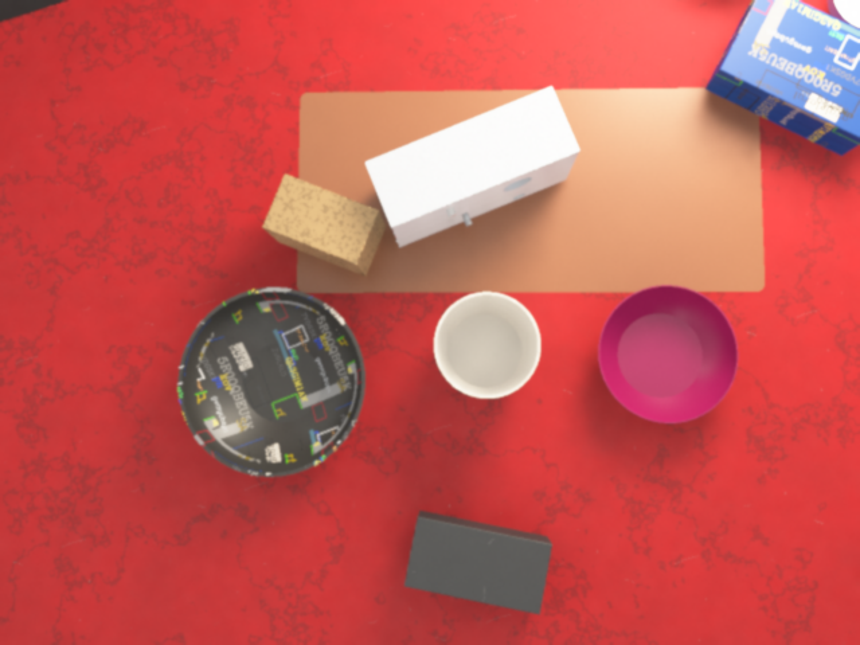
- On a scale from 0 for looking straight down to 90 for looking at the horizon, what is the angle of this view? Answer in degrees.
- About 6°
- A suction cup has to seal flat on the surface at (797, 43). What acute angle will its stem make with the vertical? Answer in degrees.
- About 0°
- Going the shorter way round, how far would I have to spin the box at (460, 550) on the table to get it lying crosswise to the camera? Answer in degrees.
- About 11°
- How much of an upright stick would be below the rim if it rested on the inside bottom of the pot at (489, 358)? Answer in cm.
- About 8.9 centimetres
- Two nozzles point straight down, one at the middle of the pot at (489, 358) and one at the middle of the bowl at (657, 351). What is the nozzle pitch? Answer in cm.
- About 18.9 centimetres
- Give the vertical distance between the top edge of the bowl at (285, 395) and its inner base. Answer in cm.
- About 5.2 centimetres
